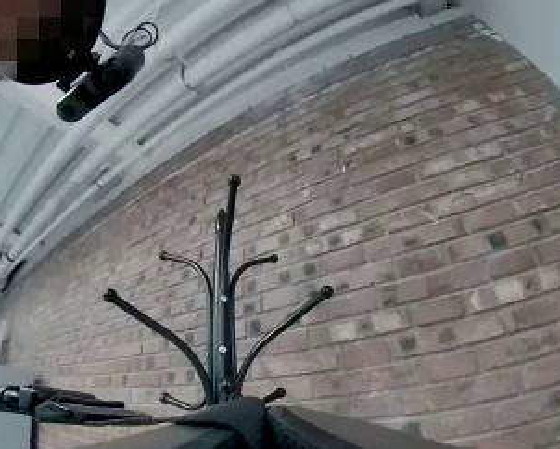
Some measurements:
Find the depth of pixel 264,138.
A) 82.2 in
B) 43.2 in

B

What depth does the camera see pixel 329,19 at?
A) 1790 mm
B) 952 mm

B

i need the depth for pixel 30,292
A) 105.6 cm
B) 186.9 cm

B

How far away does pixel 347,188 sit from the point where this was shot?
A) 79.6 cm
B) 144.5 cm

A

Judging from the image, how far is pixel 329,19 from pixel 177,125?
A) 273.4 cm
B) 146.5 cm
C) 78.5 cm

C

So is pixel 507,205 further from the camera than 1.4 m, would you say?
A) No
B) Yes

A

